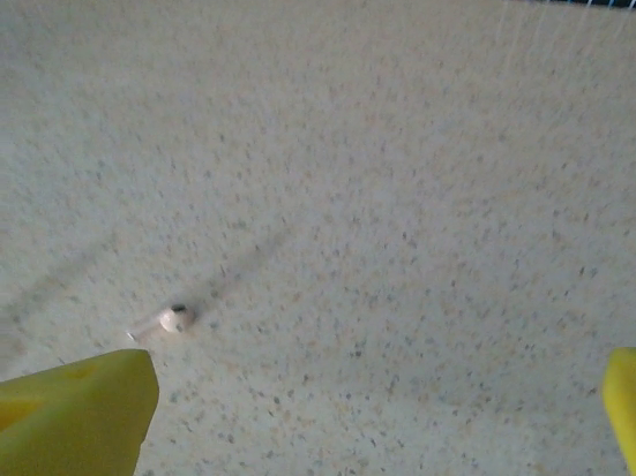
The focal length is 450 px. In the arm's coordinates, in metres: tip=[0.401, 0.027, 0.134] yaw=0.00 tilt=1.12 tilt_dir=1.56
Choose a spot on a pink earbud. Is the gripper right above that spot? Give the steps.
Pink earbud: pixel (174, 320)
Where the gripper would land: (370, 465)
Offset right in the picture ≈ -0.095 m
Offset up in the picture ≈ 0.060 m
Picture right, in the arm's axes = (cos(yaw), sin(yaw)) = (cos(0.00), sin(0.00)) = (1.000, 0.000)
Picture up, in the arm's axes = (-sin(yaw), cos(yaw)) = (0.000, 1.000)
Move = offset right · picture right + offset up · picture up = -0.095 · (1.000, 0.000) + 0.060 · (0.000, 1.000) = (-0.095, 0.060) m
New position = tip + move = (0.401, 0.027) + (-0.095, 0.060) = (0.306, 0.087) m
Length of the move = √((-0.095)² + 0.060²) = 0.112 m
Lined up (within 0.02 m)? 0.112 ≥ 0.02, so no
